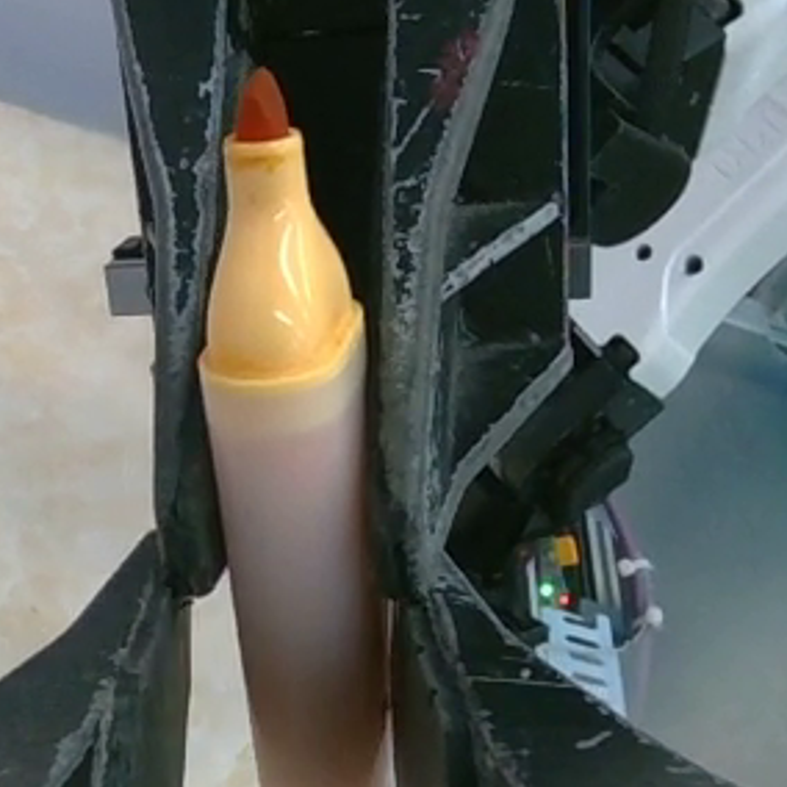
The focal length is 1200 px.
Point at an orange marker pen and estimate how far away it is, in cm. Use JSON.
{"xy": [284, 367], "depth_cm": 11.1}
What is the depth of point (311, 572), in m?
0.123
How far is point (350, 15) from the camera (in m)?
0.152
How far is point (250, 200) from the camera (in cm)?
11.4
